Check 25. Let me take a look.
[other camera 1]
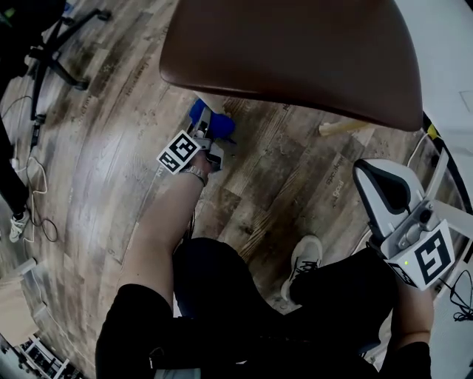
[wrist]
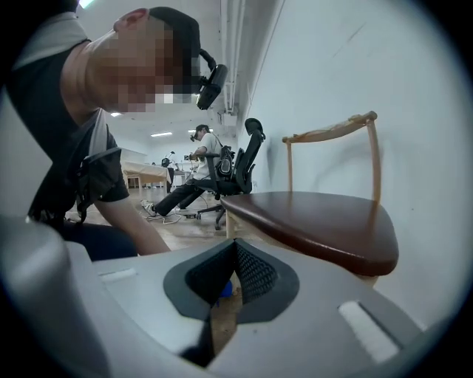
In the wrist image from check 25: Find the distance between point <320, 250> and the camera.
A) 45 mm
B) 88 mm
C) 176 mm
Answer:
B
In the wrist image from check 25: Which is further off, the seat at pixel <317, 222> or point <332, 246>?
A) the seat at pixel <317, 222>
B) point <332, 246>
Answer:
A
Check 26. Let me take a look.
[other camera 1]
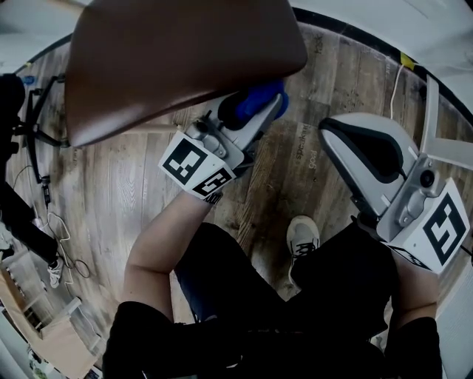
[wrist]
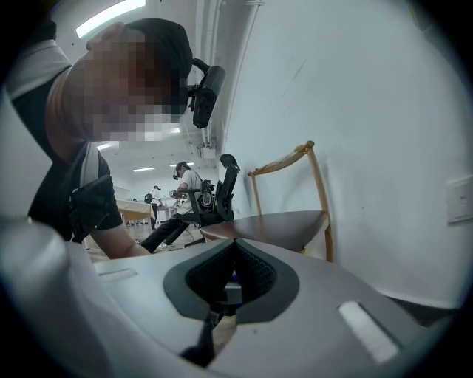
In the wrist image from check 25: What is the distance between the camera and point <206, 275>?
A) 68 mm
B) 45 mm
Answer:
A
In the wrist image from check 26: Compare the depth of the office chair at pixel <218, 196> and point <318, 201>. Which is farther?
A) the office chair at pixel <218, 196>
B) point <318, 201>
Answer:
A
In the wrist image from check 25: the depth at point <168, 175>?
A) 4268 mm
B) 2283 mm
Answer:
B
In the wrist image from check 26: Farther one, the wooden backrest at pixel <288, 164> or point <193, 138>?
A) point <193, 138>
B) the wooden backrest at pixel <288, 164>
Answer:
A
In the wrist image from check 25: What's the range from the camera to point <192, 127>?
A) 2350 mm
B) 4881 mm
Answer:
B
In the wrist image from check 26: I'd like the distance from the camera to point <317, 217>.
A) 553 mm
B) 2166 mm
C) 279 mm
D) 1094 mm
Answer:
C
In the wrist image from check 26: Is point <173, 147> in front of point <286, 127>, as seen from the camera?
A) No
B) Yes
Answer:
A
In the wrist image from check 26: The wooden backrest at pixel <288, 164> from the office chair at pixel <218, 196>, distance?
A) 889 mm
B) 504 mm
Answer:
A
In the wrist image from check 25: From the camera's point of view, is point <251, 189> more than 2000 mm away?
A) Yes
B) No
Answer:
B
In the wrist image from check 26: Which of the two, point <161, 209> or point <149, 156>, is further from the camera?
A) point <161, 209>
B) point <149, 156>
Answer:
B
